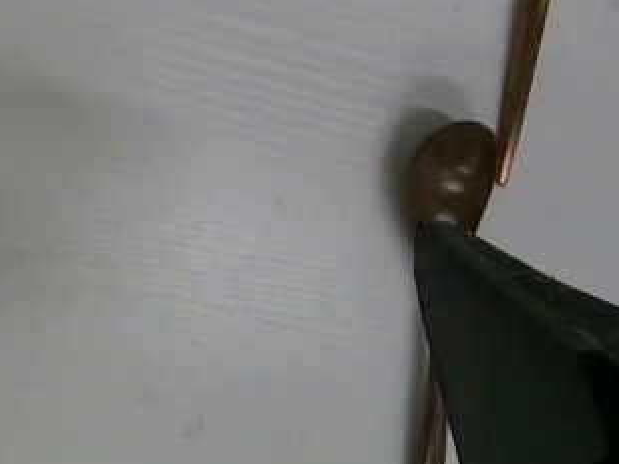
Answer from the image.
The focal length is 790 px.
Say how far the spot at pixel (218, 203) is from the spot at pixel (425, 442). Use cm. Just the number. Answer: 13.4
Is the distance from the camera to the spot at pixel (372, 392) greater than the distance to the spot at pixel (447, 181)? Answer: Yep.
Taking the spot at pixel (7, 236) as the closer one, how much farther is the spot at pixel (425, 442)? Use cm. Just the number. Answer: 8.9
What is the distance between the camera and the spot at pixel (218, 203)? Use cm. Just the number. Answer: 24.2
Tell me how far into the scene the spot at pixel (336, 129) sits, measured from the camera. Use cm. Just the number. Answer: 24.4
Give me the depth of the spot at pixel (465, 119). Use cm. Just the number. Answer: 25.2
